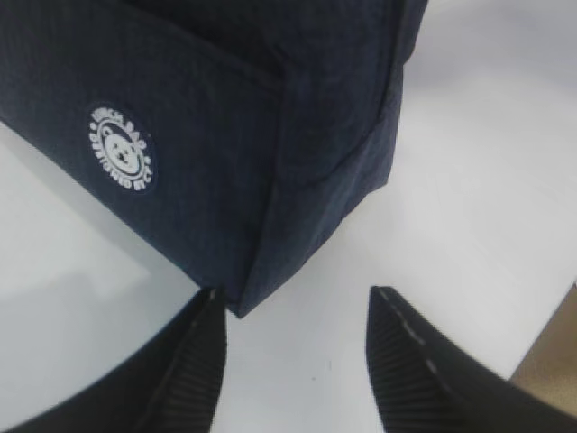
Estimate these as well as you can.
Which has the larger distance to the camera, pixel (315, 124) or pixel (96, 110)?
pixel (96, 110)
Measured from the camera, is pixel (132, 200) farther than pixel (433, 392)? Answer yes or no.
yes
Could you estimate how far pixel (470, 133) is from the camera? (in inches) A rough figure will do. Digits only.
12
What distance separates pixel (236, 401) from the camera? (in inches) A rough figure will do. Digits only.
8
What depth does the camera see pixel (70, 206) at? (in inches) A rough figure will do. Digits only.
10
